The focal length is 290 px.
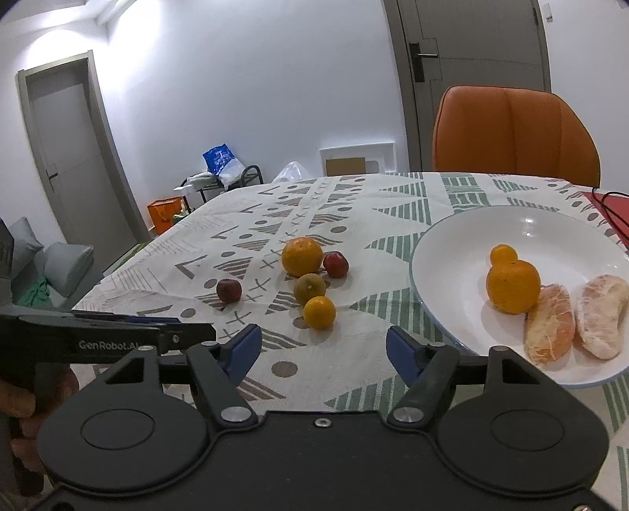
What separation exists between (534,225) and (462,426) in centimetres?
26.9

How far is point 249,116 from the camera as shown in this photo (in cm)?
176.7

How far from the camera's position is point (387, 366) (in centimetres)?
18.2

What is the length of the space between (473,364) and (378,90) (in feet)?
5.614

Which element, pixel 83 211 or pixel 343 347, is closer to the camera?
pixel 343 347

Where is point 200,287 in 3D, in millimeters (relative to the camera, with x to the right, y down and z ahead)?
(-138, 31, 310)

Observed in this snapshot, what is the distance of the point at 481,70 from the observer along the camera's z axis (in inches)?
46.05

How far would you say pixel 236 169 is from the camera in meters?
1.895

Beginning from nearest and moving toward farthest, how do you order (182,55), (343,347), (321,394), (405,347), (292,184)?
1. (405,347)
2. (321,394)
3. (343,347)
4. (292,184)
5. (182,55)

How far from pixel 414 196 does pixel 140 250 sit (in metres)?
0.456

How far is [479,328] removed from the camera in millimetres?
185

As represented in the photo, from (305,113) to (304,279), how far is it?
1684 mm

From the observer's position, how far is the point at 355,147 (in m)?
1.657

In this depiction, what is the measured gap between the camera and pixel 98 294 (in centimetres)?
33.9

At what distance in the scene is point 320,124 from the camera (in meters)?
1.667

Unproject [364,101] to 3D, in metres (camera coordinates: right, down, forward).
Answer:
(0.238, -0.913, 1.507)

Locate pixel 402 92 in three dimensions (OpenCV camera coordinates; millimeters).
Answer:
(443, -933, 1407)

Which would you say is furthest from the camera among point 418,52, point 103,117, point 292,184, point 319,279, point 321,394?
point 103,117

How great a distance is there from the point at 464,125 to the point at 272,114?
144.6cm

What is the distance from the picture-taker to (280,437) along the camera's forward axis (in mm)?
50

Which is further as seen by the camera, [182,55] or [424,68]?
[182,55]

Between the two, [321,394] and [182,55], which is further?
[182,55]

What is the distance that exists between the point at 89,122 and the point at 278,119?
6.110 ft
